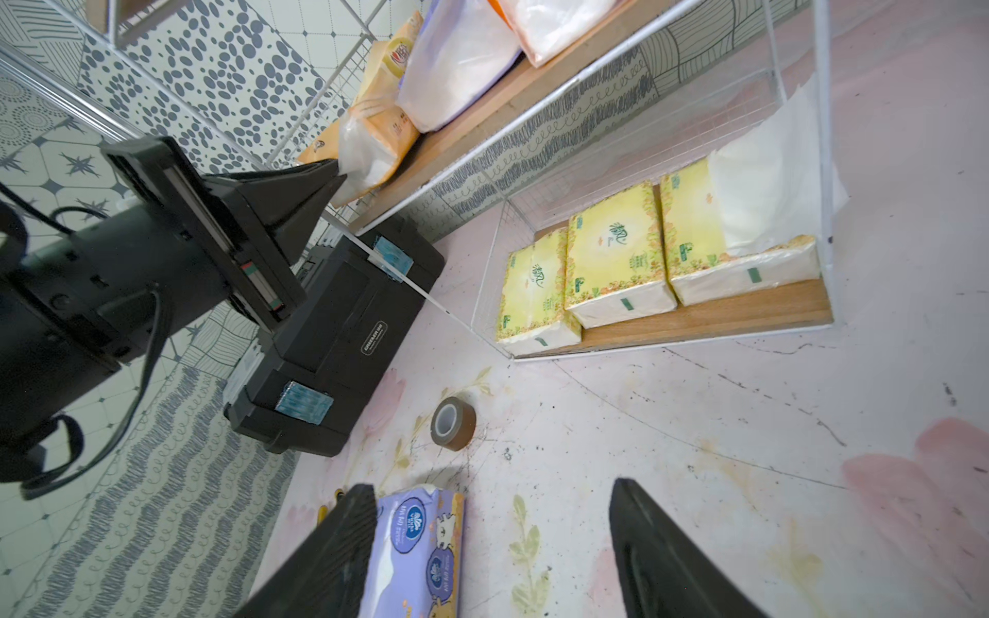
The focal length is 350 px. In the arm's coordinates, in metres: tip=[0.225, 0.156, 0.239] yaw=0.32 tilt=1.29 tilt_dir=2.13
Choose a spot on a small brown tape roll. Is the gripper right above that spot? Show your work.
Small brown tape roll: pixel (455, 419)
Spot straight below the gripper: (716, 586)
Error right in the picture ~ -0.223 m
Error up in the picture ~ 0.162 m
Picture right, in the arm's axes = (cos(yaw), sin(yaw)) = (cos(0.32), sin(0.32)) = (0.949, 0.315)
Picture up, in the arm's axes = (-sin(yaw), cos(yaw)) = (-0.315, 0.949)
Move = error right * picture right + error up * picture up = -0.223 * (0.949, 0.315) + 0.162 * (-0.315, 0.949) = (-0.263, 0.083) m
Goal = tip + move = (0.225, 0.156) + (-0.263, 0.083) = (-0.038, 0.239) m
Length of the move = sqrt((-0.263)**2 + 0.083**2) = 0.276 m
Lined up (within 0.02 m)? 0.276 >= 0.02, so no
